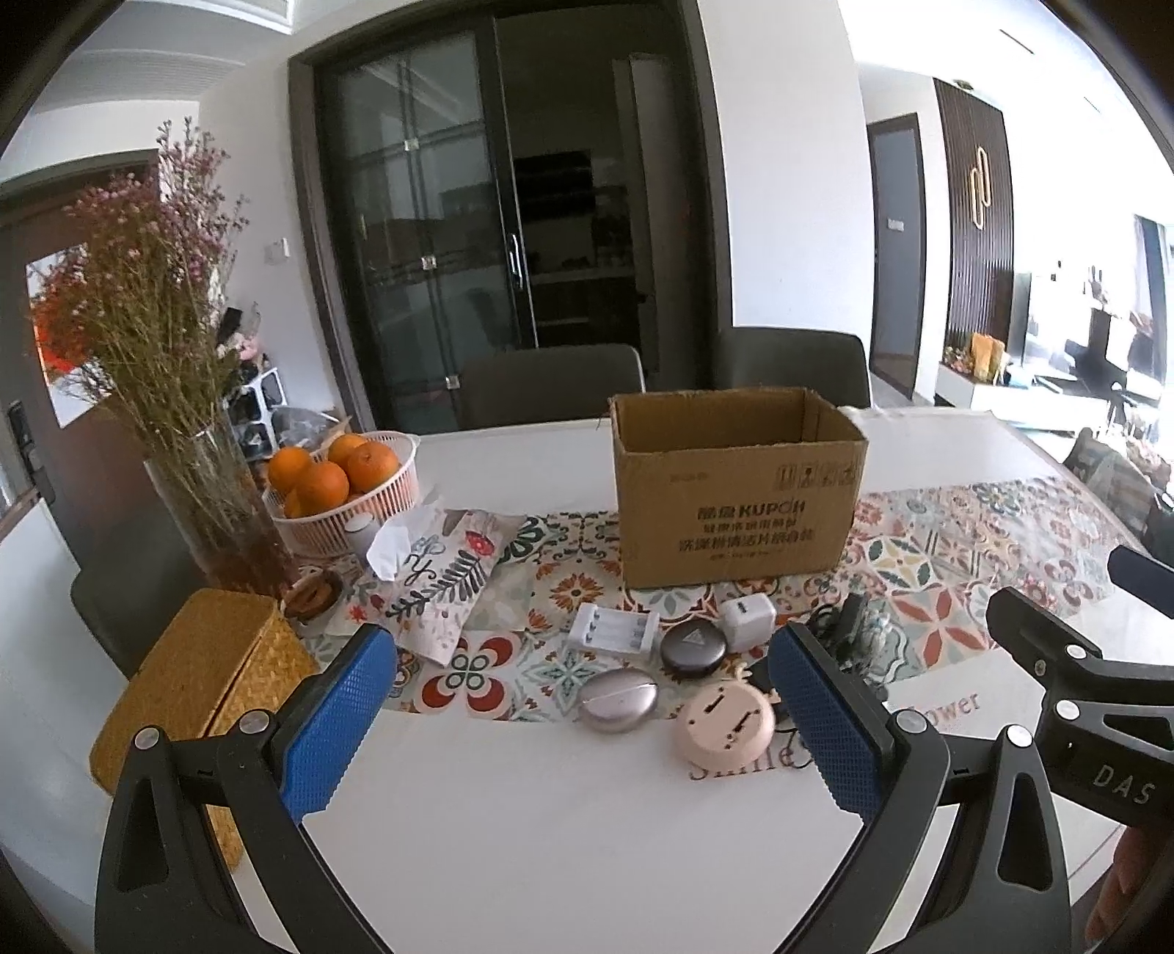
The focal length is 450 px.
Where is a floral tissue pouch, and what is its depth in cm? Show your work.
Pixel: (446, 571)
Edge pixels: (409, 554), (481, 592)
Size in the image = √((481 - 409)² + (592 - 554)²) = 81 px
Actual size ≈ 8.0 cm
Depth = focal length · actual size / size in the image = 450 · 8.0 / 81 = 44.4 cm
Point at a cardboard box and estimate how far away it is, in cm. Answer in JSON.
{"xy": [731, 485], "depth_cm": 36.4}
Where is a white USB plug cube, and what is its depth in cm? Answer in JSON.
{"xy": [748, 617], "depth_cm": 34.2}
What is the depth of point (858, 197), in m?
1.139
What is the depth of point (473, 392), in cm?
88.0
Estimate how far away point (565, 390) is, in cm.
85.2
